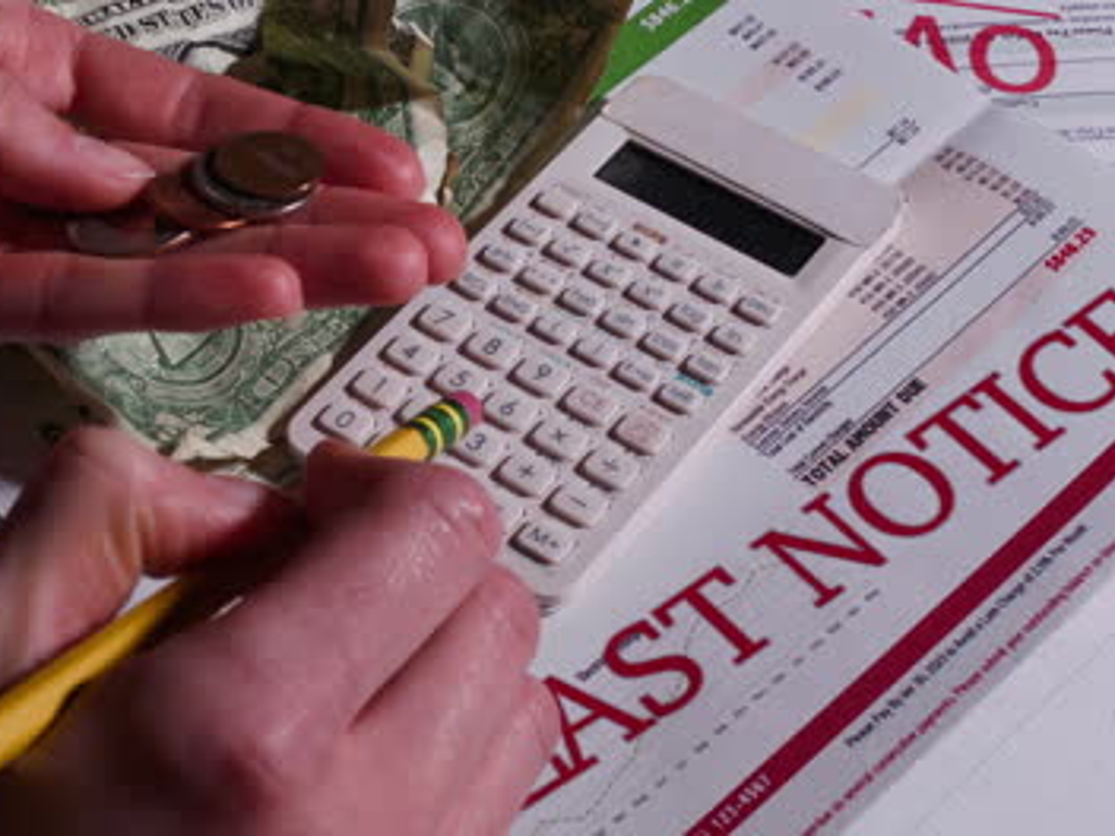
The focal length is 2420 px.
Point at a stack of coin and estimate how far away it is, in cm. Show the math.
Location: (207, 197)
Edge pixels: (74, 248), (318, 156)
Size in pixels = sqrt((318 - 74)**2 + (248 - 156)**2) = 261 px
True size ~ 5.2 cm
Distance = focal length * true size / size in pixels = 2420 * 5.2 / 261 = 48.2 cm
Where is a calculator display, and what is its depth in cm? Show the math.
Location: (711, 210)
Edge pixels: (609, 159), (812, 258)
Size in pixels = sqrt((812 - 609)**2 + (258 - 159)**2) = 226 px
True size ~ 5.0 cm
Distance = focal length * true size / size in pixels = 2420 * 5.0 / 226 = 53.5 cm
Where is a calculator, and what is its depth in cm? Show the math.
Location: (612, 318)
Edge pixels: (302, 451), (815, 153)
Size in pixels = sqrt((815 - 302)**2 + (451 - 153)**2) = 593 px
True size ~ 12.6 cm
Distance = focal length * true size / size in pixels = 2420 * 12.6 / 593 = 51.4 cm
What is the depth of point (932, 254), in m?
0.538
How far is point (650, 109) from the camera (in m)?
0.546
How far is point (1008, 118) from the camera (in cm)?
56.5
